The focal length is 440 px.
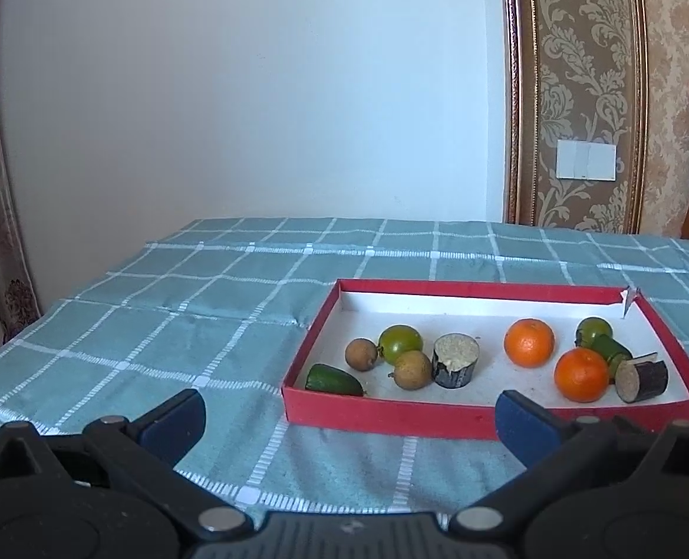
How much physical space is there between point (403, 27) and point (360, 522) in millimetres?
975

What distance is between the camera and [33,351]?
38.4 cm

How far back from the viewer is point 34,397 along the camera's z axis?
0.313 meters

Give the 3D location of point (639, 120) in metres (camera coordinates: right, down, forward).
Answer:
(0.717, -0.392, 0.842)

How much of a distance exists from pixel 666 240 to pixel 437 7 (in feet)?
2.192

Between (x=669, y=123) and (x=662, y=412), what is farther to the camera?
(x=669, y=123)

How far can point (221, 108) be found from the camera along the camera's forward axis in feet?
2.899

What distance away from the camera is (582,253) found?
585 millimetres

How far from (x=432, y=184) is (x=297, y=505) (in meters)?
0.844

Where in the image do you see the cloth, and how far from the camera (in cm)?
(157, 326), 43.1 cm

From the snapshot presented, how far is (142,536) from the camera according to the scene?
0.170 feet

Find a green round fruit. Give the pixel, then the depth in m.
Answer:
(400,342), 0.339 m

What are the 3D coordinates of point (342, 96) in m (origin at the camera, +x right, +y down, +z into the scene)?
(-0.005, -0.393, 0.888)

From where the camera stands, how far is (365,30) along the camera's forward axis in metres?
0.833

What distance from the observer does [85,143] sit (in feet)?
2.891

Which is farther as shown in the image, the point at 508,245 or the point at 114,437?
the point at 508,245

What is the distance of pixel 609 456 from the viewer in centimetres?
7.8

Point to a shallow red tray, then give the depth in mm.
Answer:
(393, 420), 273 mm

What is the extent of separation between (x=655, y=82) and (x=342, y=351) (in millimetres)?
1107
